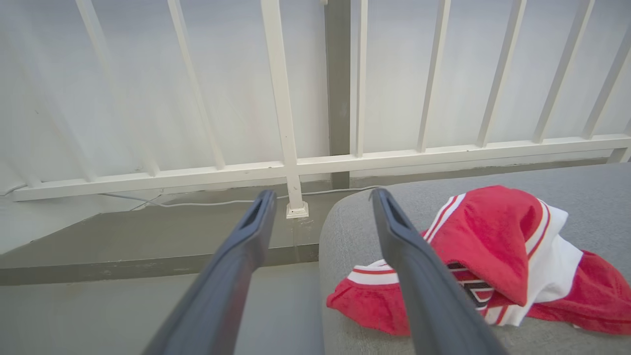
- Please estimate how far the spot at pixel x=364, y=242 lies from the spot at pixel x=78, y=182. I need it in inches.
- Looks like 33.8 inches.
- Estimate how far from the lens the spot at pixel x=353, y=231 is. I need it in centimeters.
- 35.1 centimeters, roughly.
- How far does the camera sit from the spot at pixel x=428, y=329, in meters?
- 0.060 meters, roughly.
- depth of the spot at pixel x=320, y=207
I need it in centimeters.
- 81.5 centimeters, roughly.
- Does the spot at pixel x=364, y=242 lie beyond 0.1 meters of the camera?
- Yep
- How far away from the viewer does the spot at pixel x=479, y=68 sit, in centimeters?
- It's about 79.7 centimeters away.
